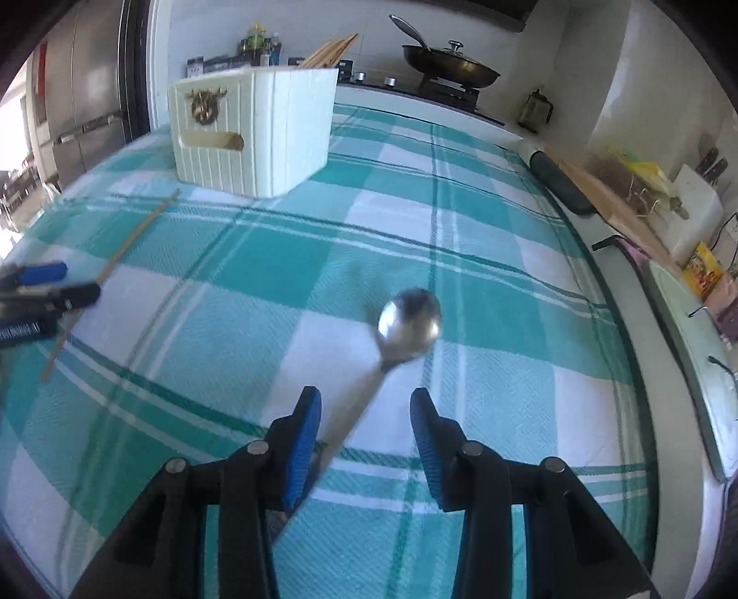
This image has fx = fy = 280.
Operator: How far apart, point to point, are the spot at pixel (235, 184) and the spot at pixel (467, 303)? Answer in meters.
Robot: ~0.236 m
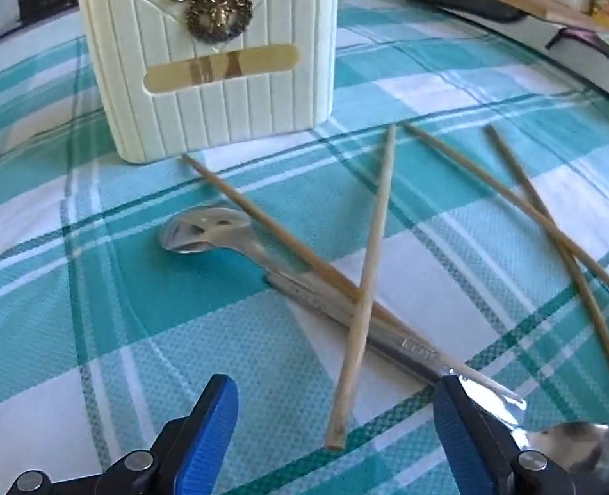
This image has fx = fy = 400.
Operator: How far apart, point to point, are the spot at pixel (346, 440) and the spot at pixel (59, 91)? Answer in meters.
Robot: ~0.464 m
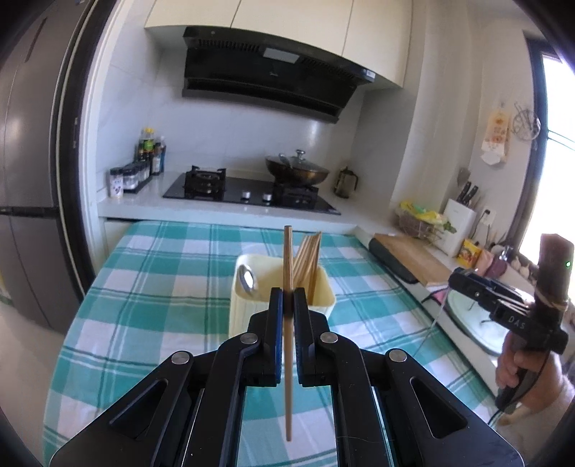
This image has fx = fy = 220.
Operator: How far apart, point to point, are the spot at pixel (141, 361) and the spot at pixel (138, 253)? Answer in meters.
Robot: ~0.334 m
